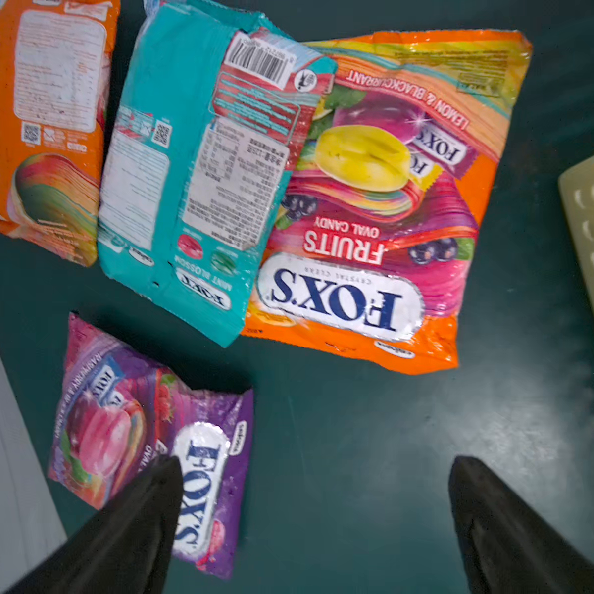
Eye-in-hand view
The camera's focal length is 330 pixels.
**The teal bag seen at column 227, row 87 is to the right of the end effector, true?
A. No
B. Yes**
A

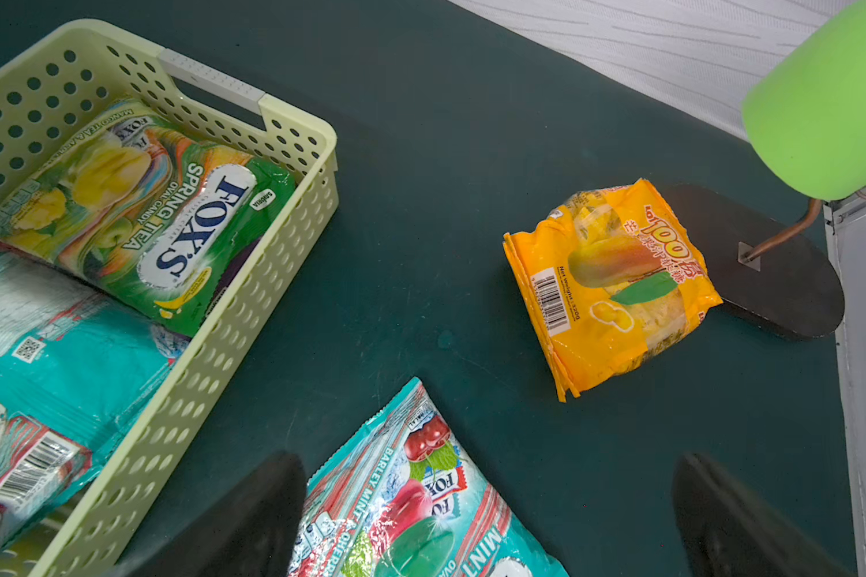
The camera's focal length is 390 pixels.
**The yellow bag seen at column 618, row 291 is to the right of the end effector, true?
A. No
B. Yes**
B

